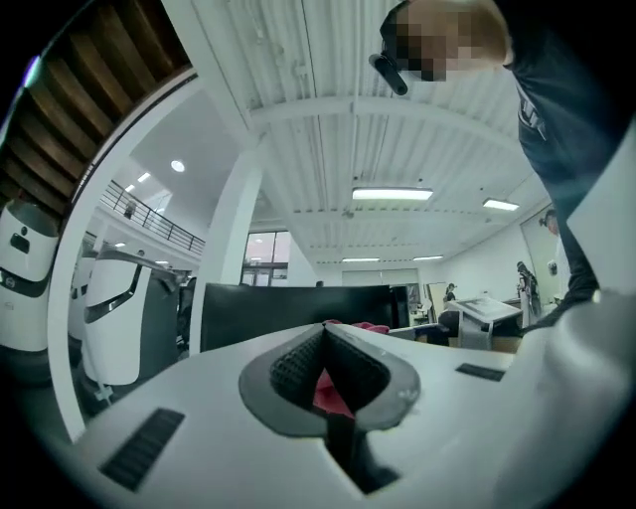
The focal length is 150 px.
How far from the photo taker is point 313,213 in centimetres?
298.0

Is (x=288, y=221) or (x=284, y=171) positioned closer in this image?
(x=284, y=171)

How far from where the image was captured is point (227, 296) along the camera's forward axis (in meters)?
0.247

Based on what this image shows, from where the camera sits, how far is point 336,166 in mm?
1942

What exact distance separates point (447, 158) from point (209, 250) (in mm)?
3017

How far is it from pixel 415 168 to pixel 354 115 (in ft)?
4.287

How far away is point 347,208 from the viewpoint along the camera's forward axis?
2.875m

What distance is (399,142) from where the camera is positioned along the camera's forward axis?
149.6 cm

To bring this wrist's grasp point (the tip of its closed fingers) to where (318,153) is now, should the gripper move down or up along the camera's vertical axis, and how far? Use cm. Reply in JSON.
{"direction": "up", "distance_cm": 130.2}

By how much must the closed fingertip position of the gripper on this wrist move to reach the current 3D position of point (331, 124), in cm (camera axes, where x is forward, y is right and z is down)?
(127.1, 10.2, -144.5)

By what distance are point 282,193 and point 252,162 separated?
3.025ft

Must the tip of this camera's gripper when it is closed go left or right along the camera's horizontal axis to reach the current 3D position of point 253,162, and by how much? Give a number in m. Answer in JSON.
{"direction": "left", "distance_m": 0.683}

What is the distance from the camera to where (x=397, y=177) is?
2.040m

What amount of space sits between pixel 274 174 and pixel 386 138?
1.490 m

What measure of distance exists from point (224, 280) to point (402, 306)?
109.4 cm

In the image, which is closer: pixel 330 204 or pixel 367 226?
pixel 330 204

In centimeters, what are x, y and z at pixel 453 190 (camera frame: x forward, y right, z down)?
(210.3, 241.2, -108.4)

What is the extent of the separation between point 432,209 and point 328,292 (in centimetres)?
353.1

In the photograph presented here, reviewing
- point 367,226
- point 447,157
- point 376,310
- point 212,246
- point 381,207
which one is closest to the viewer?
point 376,310

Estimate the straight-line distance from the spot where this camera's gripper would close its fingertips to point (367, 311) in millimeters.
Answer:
148

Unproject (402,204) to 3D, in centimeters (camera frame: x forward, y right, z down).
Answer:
(265.2, 158.8, -88.6)

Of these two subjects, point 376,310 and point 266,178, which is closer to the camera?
point 376,310

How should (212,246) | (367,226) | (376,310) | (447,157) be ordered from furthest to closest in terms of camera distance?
(367,226) > (447,157) > (212,246) > (376,310)

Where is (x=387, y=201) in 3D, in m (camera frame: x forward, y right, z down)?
(2.607, 1.227, -0.907)

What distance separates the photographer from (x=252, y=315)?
0.772ft

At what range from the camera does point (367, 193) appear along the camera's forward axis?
1.943 metres

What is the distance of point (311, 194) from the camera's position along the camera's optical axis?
8.240ft
